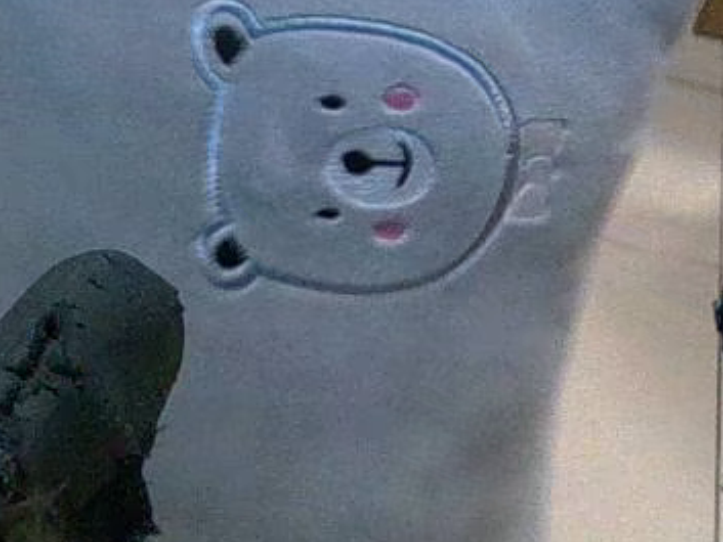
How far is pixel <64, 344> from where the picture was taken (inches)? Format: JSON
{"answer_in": 3.1}

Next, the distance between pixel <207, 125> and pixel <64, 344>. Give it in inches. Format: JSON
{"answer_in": 6.8}

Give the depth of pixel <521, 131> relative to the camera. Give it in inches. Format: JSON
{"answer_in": 9.6}

